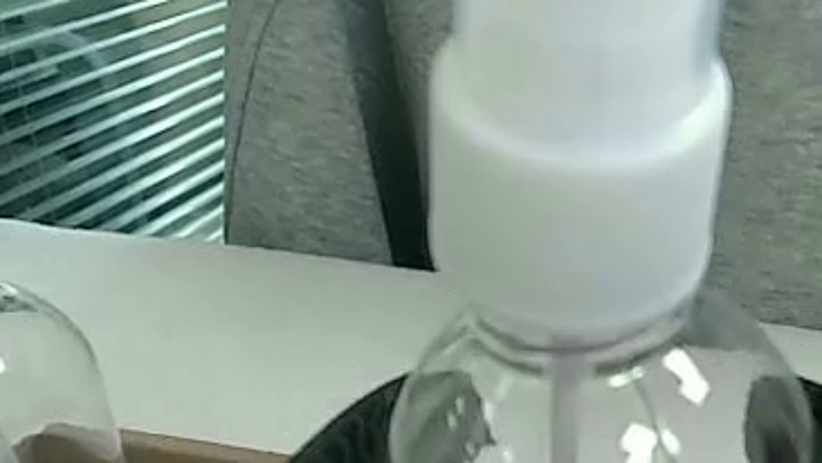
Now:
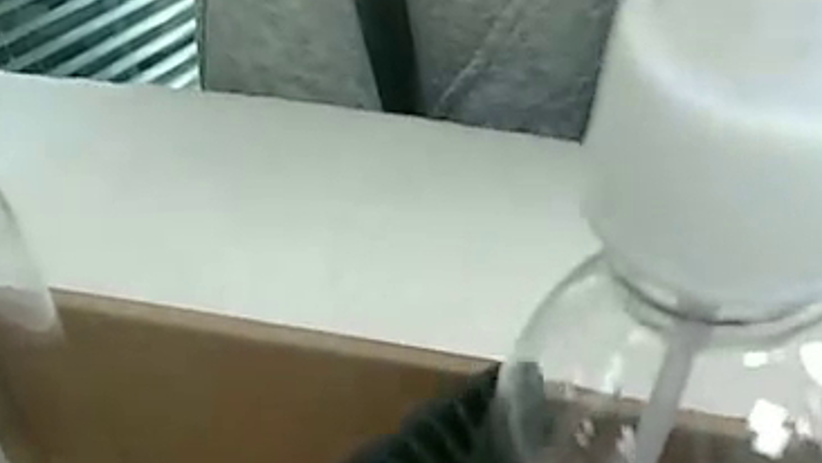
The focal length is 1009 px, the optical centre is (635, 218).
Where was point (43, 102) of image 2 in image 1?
[78, 247]
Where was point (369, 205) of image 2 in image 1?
[377, 345]
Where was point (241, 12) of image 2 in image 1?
[269, 169]
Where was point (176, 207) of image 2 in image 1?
[199, 345]
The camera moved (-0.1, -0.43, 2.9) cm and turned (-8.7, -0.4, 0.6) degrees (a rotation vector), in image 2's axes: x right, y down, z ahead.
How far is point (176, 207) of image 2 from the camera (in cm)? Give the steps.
In image 1: (199, 345)
Lens distortion: small
With the camera's turn undone = (199, 345) rotated by (8.7, 0.4, -0.6) degrees = (211, 195)
Shift in x = 211 - 176 = 35 px
Pixels from centre = 211 - 635 = -424 px
Depth = (focal length * move right - pixels from centre * move ahead) / shift = (1009 * (-0.1) - (-424) * 2.9) / 35 = (-100.9 - (-1229.6)) / 35 = 1128.7 / 35 = 32.2 cm
